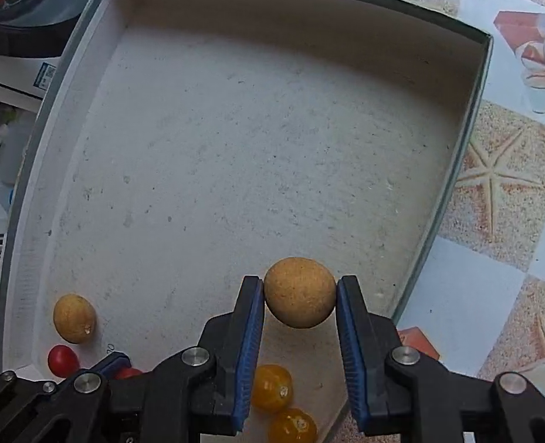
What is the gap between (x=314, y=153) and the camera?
15.1cm

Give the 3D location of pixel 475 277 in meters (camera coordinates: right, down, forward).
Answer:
(0.083, 0.024, 0.131)

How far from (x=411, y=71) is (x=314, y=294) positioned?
0.102 meters

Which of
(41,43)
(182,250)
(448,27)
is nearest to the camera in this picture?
(448,27)

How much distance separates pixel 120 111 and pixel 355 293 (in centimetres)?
16.6

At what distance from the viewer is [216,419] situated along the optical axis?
0.223 feet

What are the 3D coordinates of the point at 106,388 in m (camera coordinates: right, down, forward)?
(-0.039, 0.039, 0.071)

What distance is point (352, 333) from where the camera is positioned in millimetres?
91

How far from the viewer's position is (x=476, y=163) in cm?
13.1

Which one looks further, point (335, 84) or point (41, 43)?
point (41, 43)

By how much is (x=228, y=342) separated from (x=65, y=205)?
175 mm

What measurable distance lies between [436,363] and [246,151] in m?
0.121

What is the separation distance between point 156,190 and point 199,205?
27 millimetres

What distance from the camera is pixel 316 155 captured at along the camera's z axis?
0.151m

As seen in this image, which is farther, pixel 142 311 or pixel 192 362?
pixel 142 311

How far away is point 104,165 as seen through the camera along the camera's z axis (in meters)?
0.193

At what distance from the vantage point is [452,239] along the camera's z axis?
0.441ft

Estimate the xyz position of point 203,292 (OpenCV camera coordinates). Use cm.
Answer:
(-3.3, 3.4, 16.7)

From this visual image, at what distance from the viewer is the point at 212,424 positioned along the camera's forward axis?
0.225 feet

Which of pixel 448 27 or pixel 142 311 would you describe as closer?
pixel 448 27

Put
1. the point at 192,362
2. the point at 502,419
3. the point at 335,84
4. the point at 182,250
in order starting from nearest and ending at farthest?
the point at 502,419 → the point at 192,362 → the point at 335,84 → the point at 182,250

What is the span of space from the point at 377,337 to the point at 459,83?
0.358 feet

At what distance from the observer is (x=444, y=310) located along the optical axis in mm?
135
